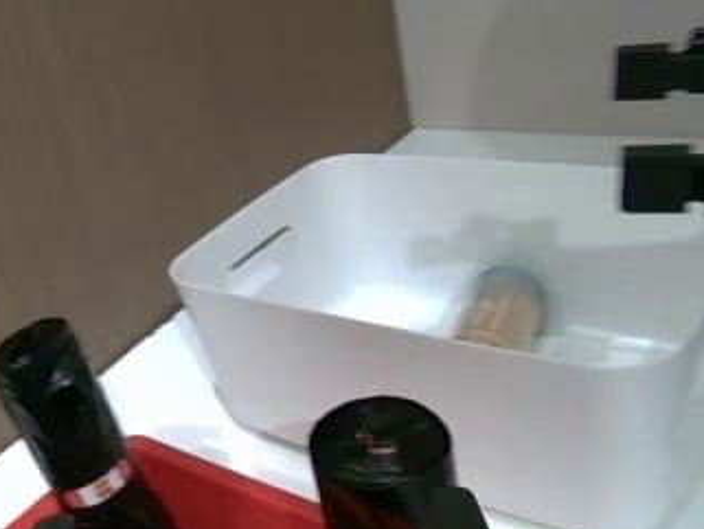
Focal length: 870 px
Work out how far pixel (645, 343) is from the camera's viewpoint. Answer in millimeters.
588

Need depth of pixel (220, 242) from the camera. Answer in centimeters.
56

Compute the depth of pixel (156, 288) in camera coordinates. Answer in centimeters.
69

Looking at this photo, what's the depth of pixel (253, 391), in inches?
21

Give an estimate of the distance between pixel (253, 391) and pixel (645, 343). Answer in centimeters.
25

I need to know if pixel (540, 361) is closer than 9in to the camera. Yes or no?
no

